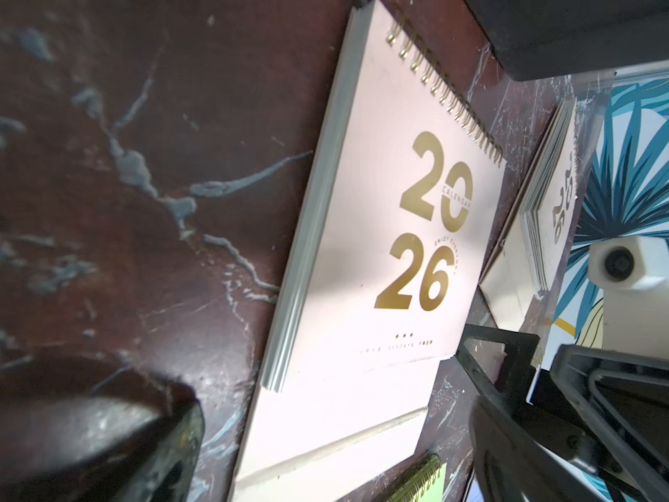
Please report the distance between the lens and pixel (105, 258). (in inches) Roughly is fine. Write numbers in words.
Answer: three inches
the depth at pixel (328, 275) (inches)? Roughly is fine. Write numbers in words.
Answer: four inches
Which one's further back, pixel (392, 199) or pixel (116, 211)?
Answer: pixel (392, 199)
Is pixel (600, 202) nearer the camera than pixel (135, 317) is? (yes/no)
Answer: no
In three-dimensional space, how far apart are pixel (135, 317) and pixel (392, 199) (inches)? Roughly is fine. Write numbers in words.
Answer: four inches
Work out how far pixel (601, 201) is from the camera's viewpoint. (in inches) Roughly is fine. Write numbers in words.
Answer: twenty-one inches
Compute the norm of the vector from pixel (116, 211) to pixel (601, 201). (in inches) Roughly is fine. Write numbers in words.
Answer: twenty-eight inches
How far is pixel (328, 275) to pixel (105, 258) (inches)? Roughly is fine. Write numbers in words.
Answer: three inches
